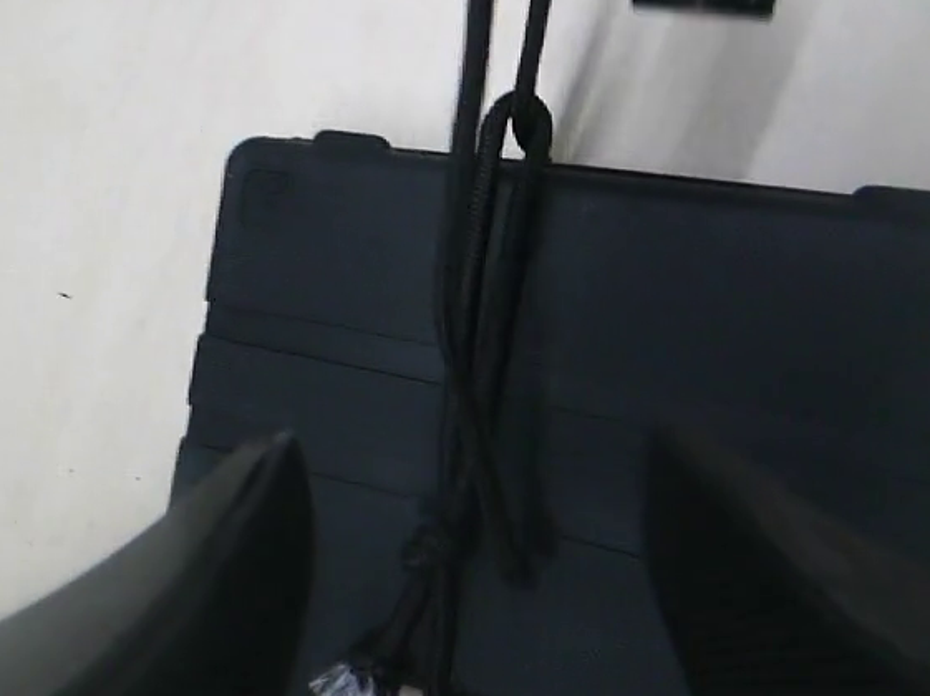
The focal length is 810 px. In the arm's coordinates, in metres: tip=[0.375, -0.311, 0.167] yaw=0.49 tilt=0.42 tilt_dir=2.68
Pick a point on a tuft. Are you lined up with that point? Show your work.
Tuft: pixel (347, 693)
Where the gripper would land: (576, 407)
Error right in the image ≈ -0.069 m
Error up in the image ≈ -0.089 m
Image right, in the arm's axes = (cos(yaw), sin(yaw)) = (cos(0.49), sin(0.49)) = (0.882, 0.471)
Image up, in the arm's axes = (-sin(yaw), cos(yaw)) = (-0.471, 0.882)
Move = error right × image right + error up × image up = -0.069 × (0.882, 0.471) + (-0.089) × (-0.471, 0.882) = (-0.019, -0.111) m
New position = tip + move = (0.375, -0.311) + (-0.019, -0.111) = (0.356, -0.422) m
Length of the move = √((-0.019)² + (-0.111)²) = 0.113 m
Lined up (within 0.02 m)? 0.113 ≥ 0.02, so no
